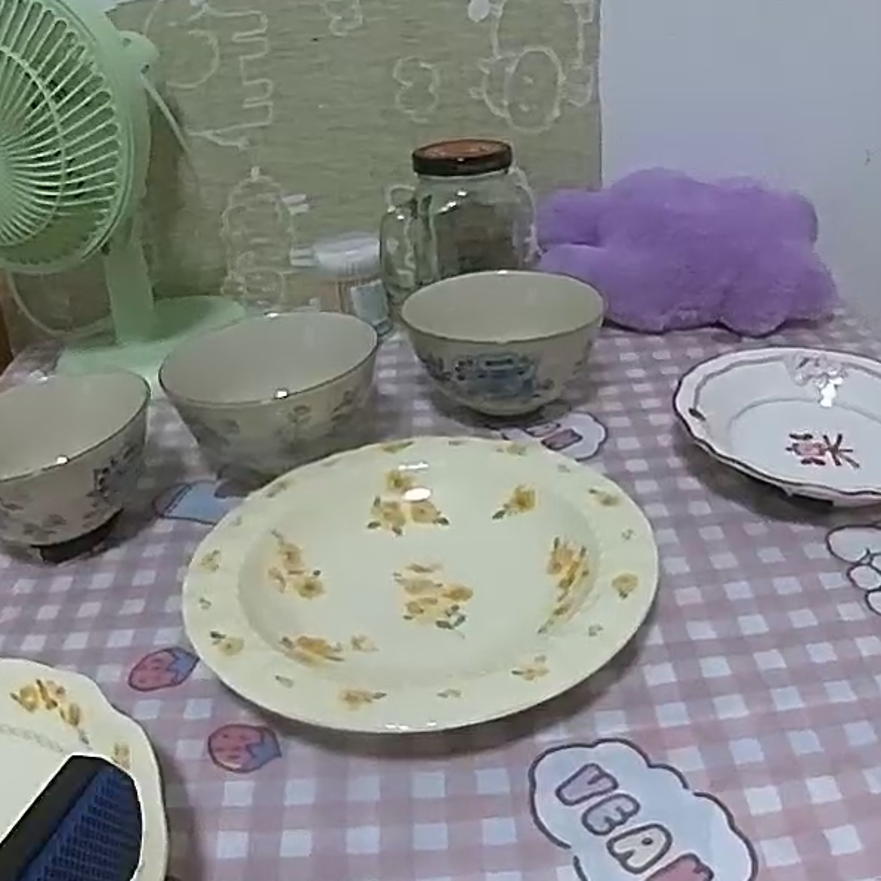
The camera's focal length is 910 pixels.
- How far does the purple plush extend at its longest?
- 21.0 cm.
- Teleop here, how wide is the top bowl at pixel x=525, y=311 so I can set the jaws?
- 10.1 cm.
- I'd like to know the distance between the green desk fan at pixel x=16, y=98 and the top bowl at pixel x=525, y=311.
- 35.2 cm.
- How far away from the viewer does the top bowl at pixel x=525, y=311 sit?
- 58.1 cm.
